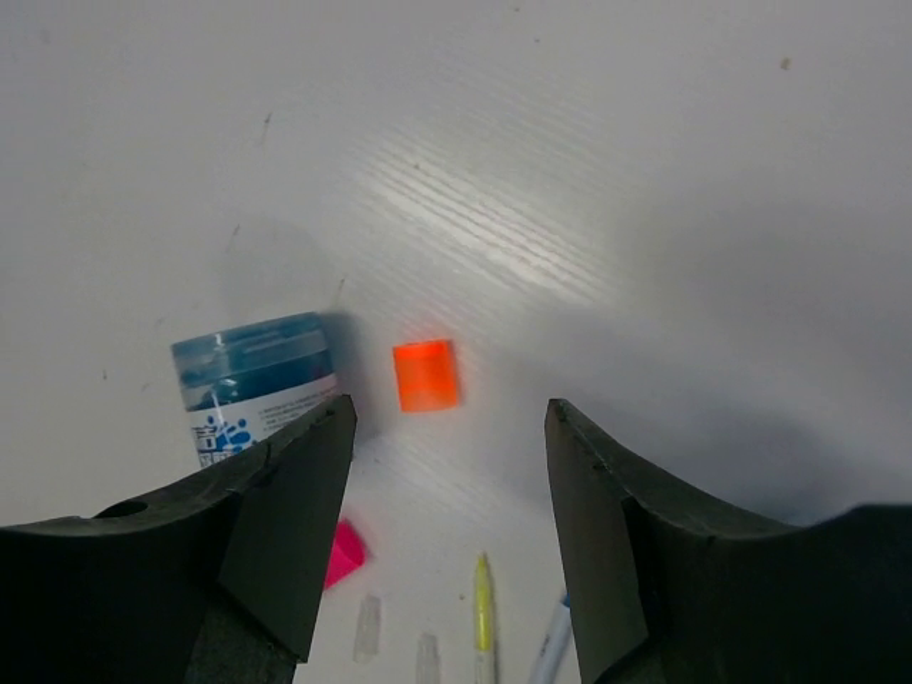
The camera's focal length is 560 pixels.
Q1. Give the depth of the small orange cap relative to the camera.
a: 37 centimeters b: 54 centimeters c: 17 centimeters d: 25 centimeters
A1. d

